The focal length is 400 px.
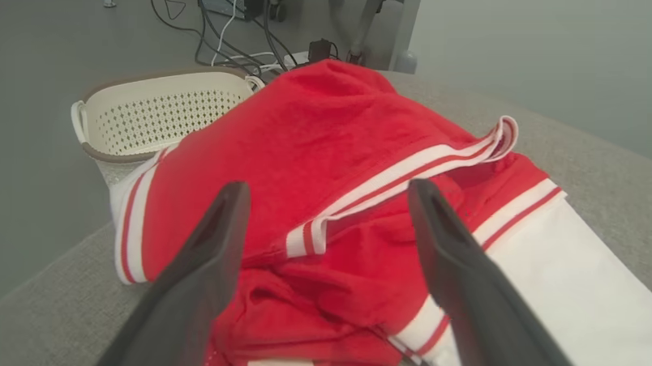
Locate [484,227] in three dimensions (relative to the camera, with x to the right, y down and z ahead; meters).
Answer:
(0.089, 0.025, 0.229)

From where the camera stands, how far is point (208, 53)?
116.6 centimetres

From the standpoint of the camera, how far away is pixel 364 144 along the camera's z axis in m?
0.21

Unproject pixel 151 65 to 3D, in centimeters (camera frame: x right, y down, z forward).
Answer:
(-48.1, -32.1, 108.5)

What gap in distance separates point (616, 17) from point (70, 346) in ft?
2.13

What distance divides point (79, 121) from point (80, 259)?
0.47 m

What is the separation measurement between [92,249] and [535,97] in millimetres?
624

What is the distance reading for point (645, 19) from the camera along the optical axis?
0.48 m

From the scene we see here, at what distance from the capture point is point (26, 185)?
770 millimetres

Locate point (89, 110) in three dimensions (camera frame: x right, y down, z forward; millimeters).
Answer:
(-385, -118, 650)

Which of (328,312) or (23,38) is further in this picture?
(23,38)

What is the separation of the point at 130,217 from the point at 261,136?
71mm

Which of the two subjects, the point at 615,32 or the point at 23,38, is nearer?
the point at 615,32

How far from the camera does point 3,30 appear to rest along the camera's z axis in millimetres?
1192

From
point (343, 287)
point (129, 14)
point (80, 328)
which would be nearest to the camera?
point (343, 287)

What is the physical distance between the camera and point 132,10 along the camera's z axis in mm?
1331

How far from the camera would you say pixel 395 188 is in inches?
7.92

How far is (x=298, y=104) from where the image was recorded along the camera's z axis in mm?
193

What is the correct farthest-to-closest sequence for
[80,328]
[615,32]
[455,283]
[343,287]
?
[615,32] → [80,328] → [343,287] → [455,283]

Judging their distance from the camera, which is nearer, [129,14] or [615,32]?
[615,32]

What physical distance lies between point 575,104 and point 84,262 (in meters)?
0.64

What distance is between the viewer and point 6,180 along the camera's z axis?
30.72 inches

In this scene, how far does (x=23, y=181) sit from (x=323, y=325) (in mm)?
839
